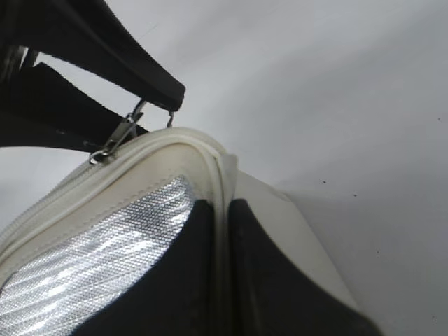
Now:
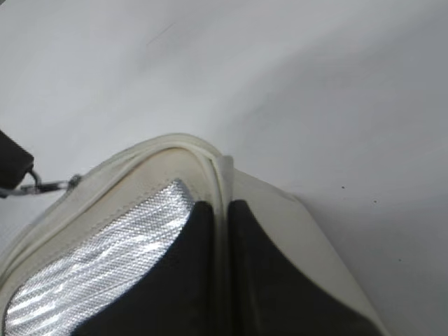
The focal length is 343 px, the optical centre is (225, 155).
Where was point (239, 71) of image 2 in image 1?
[236, 69]
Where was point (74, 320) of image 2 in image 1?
[67, 311]
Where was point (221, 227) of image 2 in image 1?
on the gripper
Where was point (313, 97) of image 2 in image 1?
[310, 97]
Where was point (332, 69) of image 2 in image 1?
[329, 69]
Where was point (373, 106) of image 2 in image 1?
[368, 107]
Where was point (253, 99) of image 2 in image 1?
[249, 98]
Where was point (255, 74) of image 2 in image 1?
[252, 73]
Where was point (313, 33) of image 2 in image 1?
[310, 34]
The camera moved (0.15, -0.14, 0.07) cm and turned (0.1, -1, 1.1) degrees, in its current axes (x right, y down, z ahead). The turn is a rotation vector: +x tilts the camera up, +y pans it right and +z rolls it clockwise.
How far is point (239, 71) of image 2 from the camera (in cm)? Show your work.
In image 1: (236, 69)
Lens distortion: small
With the camera's turn undone = (236, 69) rotated by (-0.1, 1, -1.1) degrees = (240, 69)
Shift in y = 69 - 71 = -2 px, too small to triangulate
Estimated depth ~ 31.9 cm
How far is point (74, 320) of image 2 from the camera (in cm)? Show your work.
In image 1: (67, 311)
Lens distortion: small
With the camera's turn undone = (67, 311) rotated by (-0.1, 1, -1.1) degrees = (77, 313)
Shift in y = 313 - 320 = -7 px, too small to triangulate
Estimated depth ~ 13.5 cm
